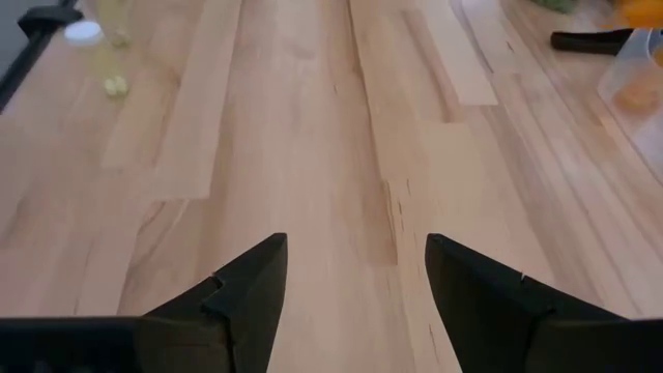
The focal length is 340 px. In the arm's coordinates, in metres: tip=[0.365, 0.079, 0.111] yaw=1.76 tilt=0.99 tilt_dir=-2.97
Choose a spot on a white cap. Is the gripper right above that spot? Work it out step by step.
White cap: pixel (84, 34)
Going straight down, the gripper lands at: (341, 334)
Offset right in the image ≈ -0.212 m
Offset up in the image ≈ 0.209 m
Image right, in the arm's axes = (cos(yaw), sin(yaw)) = (cos(1.76), sin(1.76)) = (-0.188, 0.982)
Image up, in the arm's axes = (-sin(yaw), cos(yaw)) = (-0.982, -0.188)
Move = offset right × image right + offset up × image up = -0.212 × (-0.188, 0.982) + 0.209 × (-0.982, -0.188) = (-0.165, -0.247) m
New position = tip + move = (0.365, 0.079) + (-0.165, -0.247) = (0.200, -0.168) m
Distance to move = √((-0.165)² + (-0.247)²) = 0.297 m
Lined up (within 0.02 m)? 0.297 ≥ 0.02, so no
